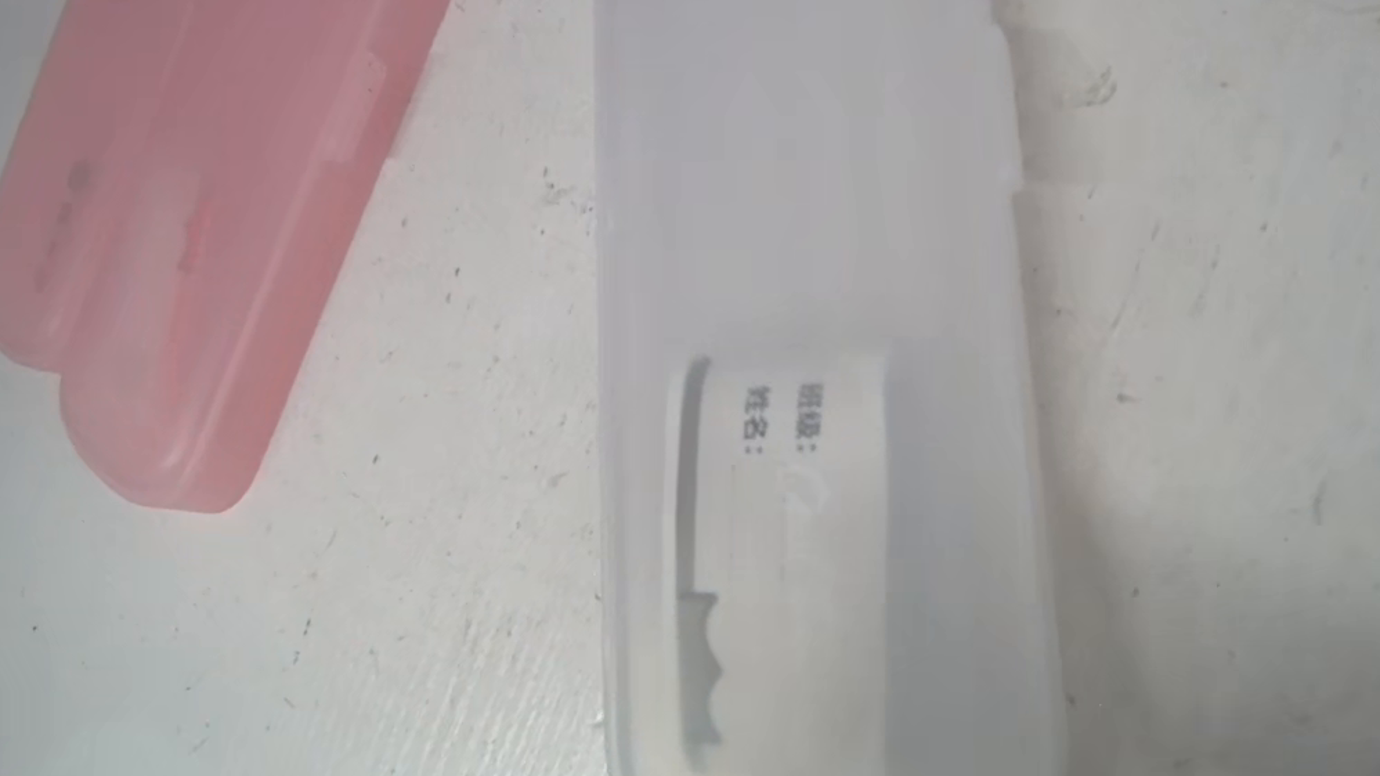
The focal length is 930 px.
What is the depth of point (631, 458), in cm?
17.1
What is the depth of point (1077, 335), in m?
0.140
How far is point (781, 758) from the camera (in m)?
0.148
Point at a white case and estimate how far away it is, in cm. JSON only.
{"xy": [835, 700], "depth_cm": 14.5}
